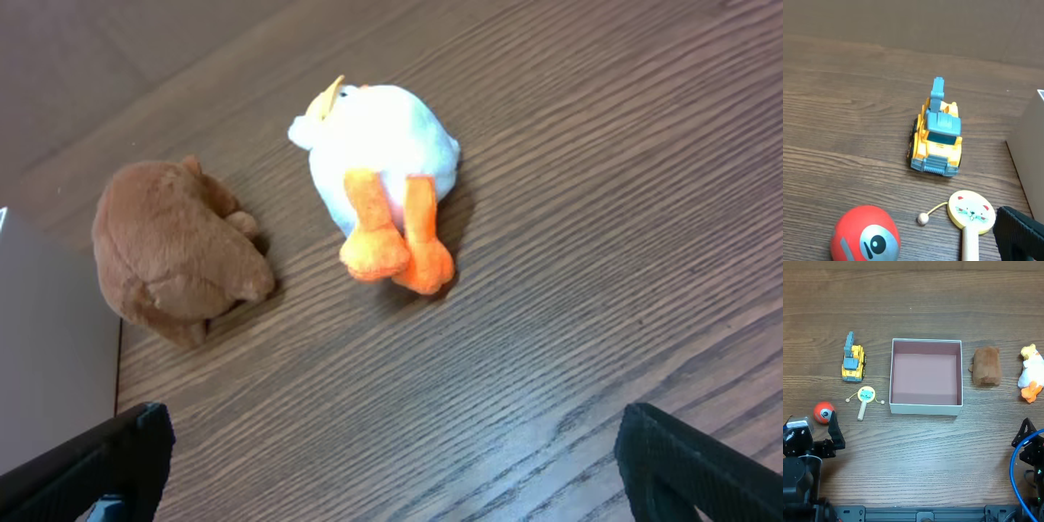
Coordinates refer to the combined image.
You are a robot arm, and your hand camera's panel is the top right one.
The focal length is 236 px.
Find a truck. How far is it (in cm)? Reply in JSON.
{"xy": [938, 138], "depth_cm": 27.0}
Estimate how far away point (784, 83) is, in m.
0.419
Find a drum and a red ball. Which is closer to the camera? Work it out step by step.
Drum: pixel (970, 212), depth: about 25.2 cm
Red ball: pixel (865, 233), depth: about 17.8 cm
Compare the depths: 17.8 < 25.2
Answer: red ball
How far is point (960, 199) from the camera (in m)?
0.266
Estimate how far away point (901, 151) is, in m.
0.323
